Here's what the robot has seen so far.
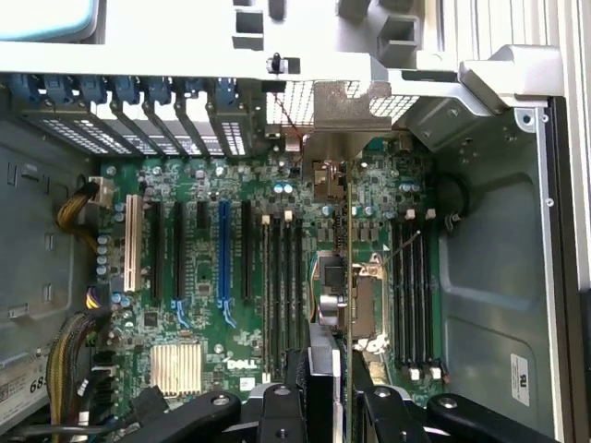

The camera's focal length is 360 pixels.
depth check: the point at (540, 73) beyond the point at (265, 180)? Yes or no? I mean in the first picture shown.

no

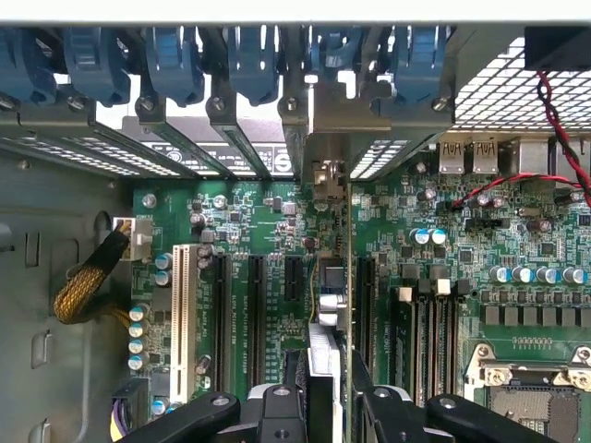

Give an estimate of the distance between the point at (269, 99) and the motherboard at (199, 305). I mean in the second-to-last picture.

Just about 7.6 inches.

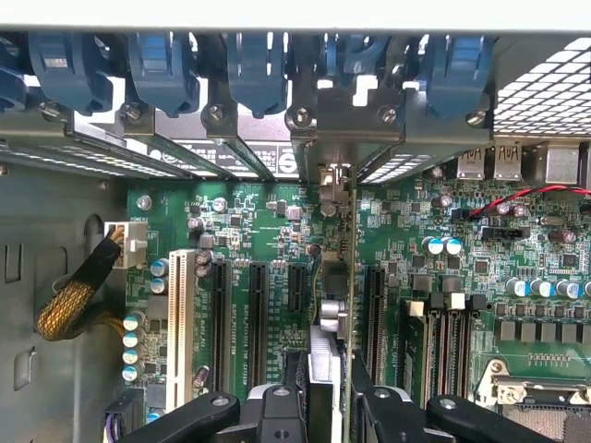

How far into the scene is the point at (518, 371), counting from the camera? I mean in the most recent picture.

About 7.6 inches.

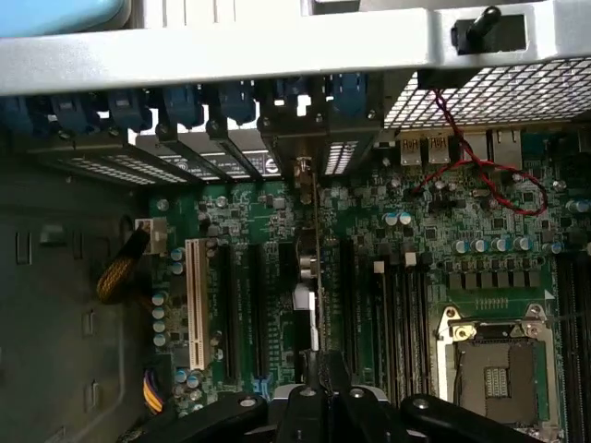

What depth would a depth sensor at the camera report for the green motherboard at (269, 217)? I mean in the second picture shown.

Around 8.3 inches.

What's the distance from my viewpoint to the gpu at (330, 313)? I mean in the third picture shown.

It's roughly 5.3 inches from the lens.

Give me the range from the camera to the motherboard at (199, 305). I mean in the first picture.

That's 13.2 inches.

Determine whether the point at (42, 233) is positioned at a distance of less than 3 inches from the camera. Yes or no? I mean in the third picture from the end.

no

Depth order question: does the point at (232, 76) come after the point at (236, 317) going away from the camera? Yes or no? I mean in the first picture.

no

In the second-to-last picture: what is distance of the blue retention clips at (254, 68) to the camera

About 2.8 inches.

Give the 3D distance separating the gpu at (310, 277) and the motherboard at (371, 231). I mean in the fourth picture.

Roughly 3.0 inches.

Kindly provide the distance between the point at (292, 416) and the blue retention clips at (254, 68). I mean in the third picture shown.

That's roughly 3.1 inches.

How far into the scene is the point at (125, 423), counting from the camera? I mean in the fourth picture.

Approximately 8.8 inches.

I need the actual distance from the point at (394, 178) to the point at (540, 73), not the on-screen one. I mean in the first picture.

My estimate is 6.3 inches.

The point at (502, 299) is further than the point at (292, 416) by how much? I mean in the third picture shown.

By about 4.3 inches.

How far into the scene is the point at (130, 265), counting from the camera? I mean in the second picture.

8.3 inches, roughly.

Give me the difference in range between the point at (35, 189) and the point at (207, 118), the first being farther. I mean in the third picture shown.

The point at (35, 189) is 2.2 inches farther back.

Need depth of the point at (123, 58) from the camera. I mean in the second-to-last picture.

It's roughly 3.3 inches from the lens.

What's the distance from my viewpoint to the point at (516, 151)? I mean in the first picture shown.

About 9.2 inches.

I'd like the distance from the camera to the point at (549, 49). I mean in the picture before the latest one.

3.0 inches from the camera.

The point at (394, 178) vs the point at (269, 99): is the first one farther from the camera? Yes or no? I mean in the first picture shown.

yes

